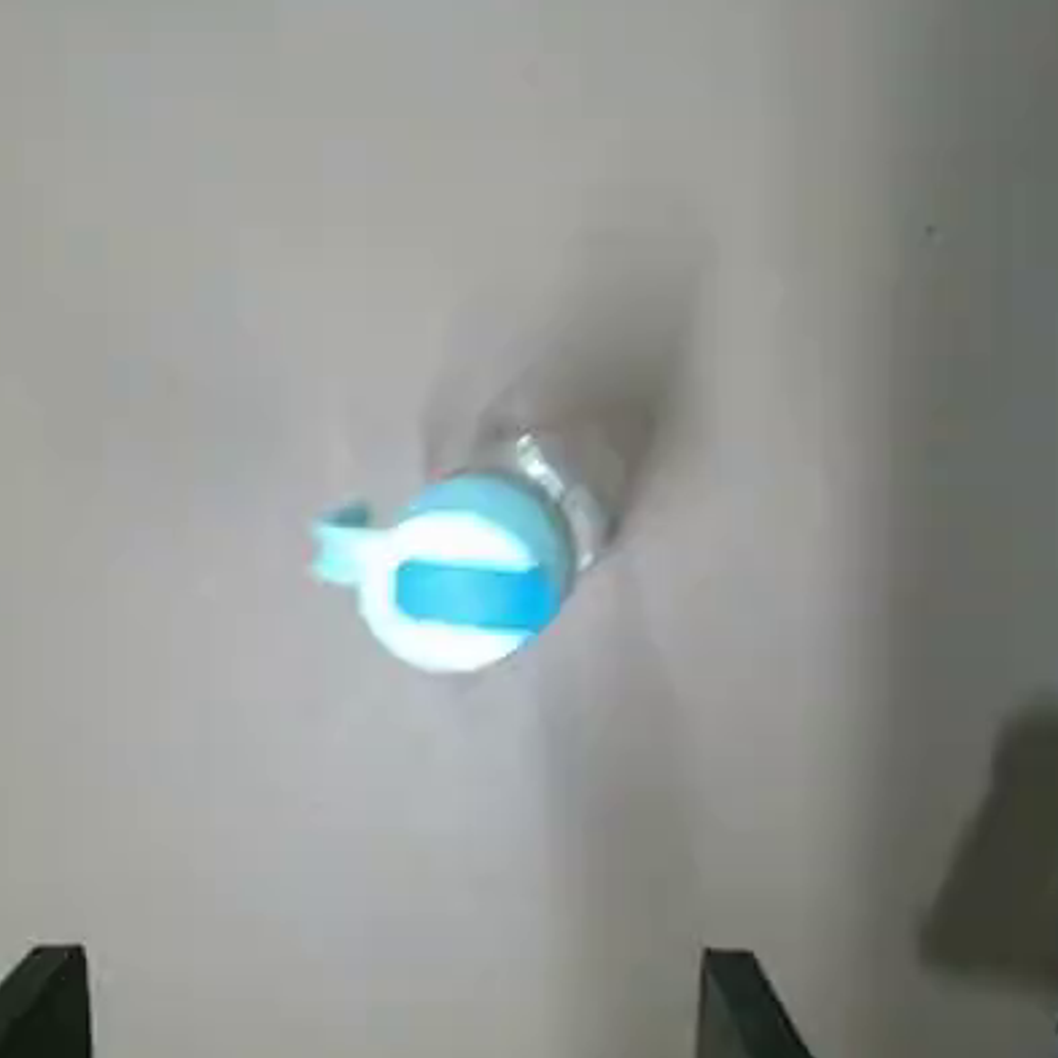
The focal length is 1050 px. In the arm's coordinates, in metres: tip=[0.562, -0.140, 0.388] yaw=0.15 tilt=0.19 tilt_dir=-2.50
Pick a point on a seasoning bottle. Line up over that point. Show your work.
Seasoning bottle: pixel (477, 558)
Going straight down, the gripper lands at: (582, 566)
Offset right in the image ~ -0.021 m
Offset up in the image ~ 0.033 m
Image right, in the arm's axes = (cos(yaw), sin(yaw)) = (cos(0.15), sin(0.15)) = (0.989, 0.149)
Image up, in the arm's axes = (-sin(yaw), cos(yaw)) = (-0.149, 0.989)
Move = offset right * image right + offset up * image up = -0.021 * (0.989, 0.149) + 0.033 * (-0.149, 0.989) = (-0.026, 0.030) m
New position = tip + move = (0.562, -0.140) + (-0.026, 0.030) = (0.536, -0.110) m
Length of the move = sqrt((-0.026)**2 + 0.030**2) = 0.040 m
Already lined up (within 0.02 m)? 0.040 >= 0.02, so no
